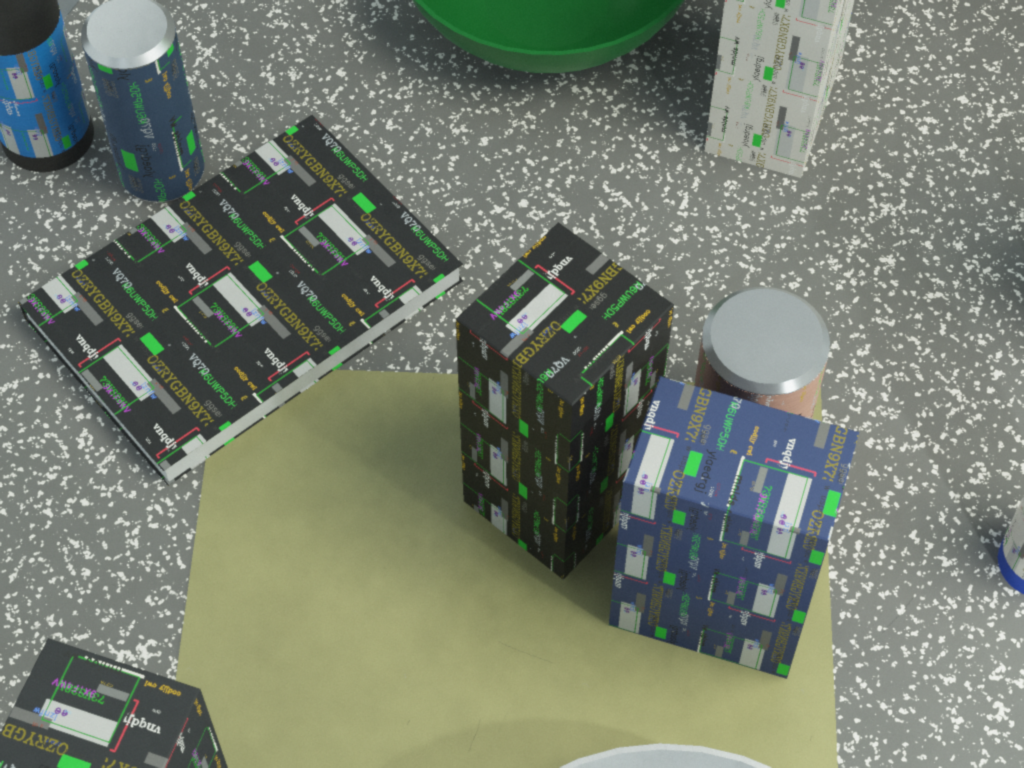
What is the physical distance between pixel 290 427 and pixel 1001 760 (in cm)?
43.1

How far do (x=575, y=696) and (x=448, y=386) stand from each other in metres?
0.204

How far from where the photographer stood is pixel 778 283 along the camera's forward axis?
119.2 cm

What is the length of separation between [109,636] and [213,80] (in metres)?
0.386

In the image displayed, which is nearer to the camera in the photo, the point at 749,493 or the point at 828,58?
the point at 749,493

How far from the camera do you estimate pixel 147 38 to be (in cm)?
111.6

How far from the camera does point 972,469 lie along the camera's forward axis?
112.7 cm

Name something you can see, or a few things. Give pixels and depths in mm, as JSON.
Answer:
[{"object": "box", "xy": [726, 524], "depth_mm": 937}]

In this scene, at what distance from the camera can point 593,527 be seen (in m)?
1.075

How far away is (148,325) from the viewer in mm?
1155

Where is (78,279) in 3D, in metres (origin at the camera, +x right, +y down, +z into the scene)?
(-0.255, -0.061, 1.171)

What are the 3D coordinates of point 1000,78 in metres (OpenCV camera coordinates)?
(0.312, -0.195, 1.273)

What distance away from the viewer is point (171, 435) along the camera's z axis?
111.7 cm

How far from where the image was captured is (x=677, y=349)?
1168 mm

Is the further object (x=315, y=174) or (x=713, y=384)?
(x=315, y=174)

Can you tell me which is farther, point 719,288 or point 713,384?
point 719,288

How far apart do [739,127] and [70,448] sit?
1.448 ft

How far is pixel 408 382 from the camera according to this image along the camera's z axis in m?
1.155
